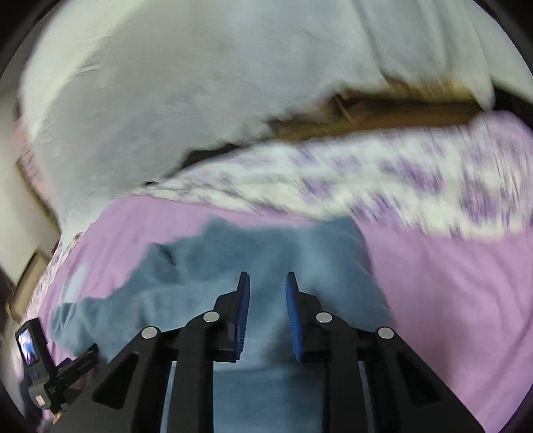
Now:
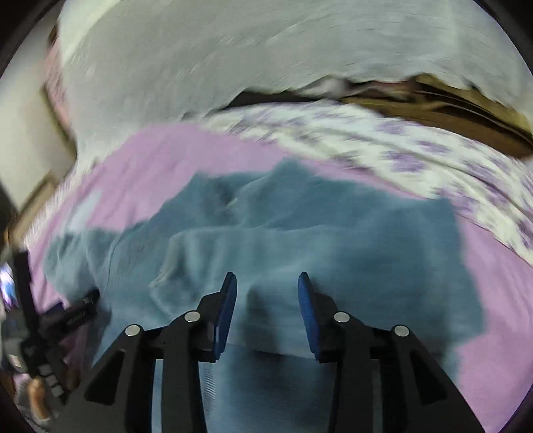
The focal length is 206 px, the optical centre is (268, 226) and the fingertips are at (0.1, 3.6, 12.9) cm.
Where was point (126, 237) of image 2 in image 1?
[109, 302]
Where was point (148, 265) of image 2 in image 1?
[126, 322]
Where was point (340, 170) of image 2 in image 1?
[257, 215]
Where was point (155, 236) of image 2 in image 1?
[127, 299]
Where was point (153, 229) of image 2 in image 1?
[125, 294]
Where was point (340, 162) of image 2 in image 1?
[257, 208]
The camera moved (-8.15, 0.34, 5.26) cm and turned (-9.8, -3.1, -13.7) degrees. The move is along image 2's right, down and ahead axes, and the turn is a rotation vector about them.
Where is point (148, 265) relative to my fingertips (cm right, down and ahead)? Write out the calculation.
Same point in image 1: (126, 322)
Lens distortion: too large to triangulate
Depth ≈ 18.7 cm
Right of the camera ≈ -12.6 cm
Down from the camera ≈ 4.0 cm
From the fingertips = (right, down, depth) - fingertips = (-12.6, 4.0, 18.7) - (0.1, 3.6, 12.9) = (-12.7, 0.4, 5.8) cm
Between the fingers? no
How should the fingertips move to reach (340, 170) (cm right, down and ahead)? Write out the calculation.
Same point in image 1: (257, 215)
Lens distortion: too large to triangulate
Depth ≈ 24.9 cm
Right of the camera ≈ 9.3 cm
Down from the camera ≈ -7.4 cm
From the fingertips = (right, down, depth) - fingertips = (9.3, -7.4, 24.9) - (0.1, 3.6, 12.9) = (9.2, -11.0, 12.0) cm
Between the fingers? no
